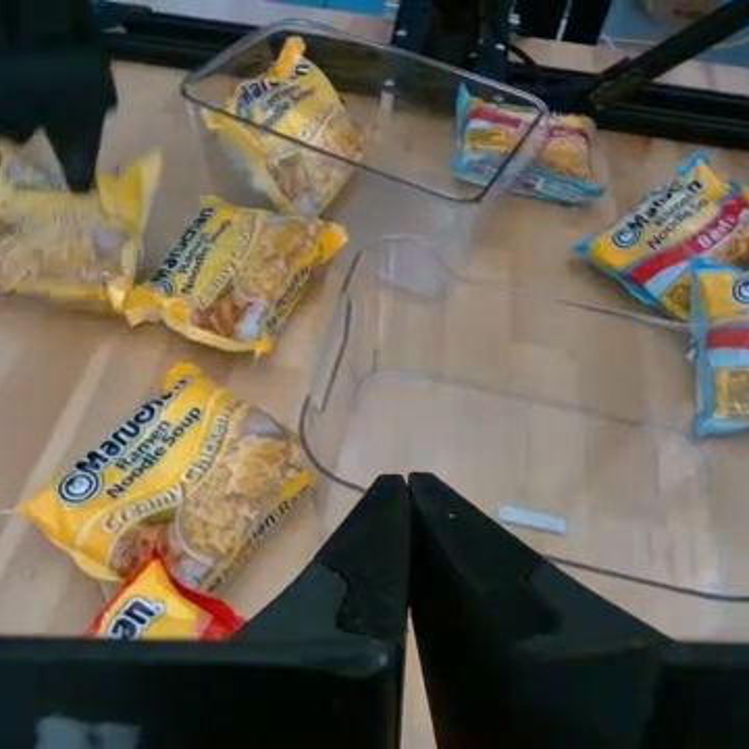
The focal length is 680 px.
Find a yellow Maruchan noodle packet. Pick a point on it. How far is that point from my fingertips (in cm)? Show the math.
Where the fingertips would meet: at (401, 500), depth ≈ 11.0 cm
Yellow Maruchan noodle packet: at (182, 487), depth ≈ 35.7 cm
Forward = object depth - fingertip depth = 35.7 - 11.0 = 24.7 cm
Right of the fingertips ≈ -9.3 cm
Down from the fingertips ≈ 3.7 cm
Straight-line distance = √(forward² + right² + down²) = √(24.7² + (-9.3)² + 3.7²) = 26.7 cm
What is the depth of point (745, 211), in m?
0.504
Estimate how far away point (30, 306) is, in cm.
47.9
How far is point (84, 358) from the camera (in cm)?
45.3
